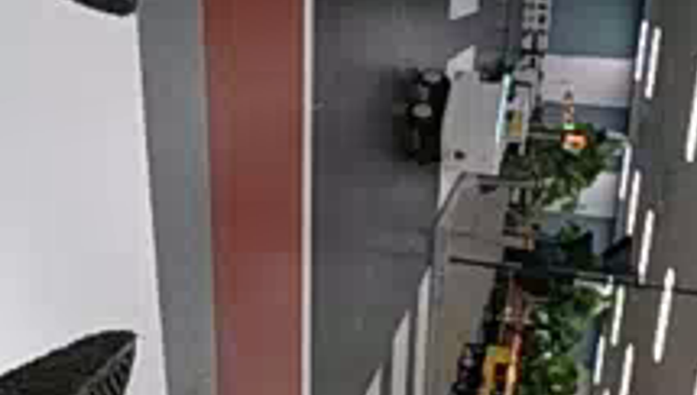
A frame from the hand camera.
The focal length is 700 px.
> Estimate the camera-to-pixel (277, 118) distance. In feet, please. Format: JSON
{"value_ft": 9.4}
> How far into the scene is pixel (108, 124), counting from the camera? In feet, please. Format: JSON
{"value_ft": 1.4}
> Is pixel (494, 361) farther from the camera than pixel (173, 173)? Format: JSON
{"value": true}
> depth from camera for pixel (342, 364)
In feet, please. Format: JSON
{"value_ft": 13.8}
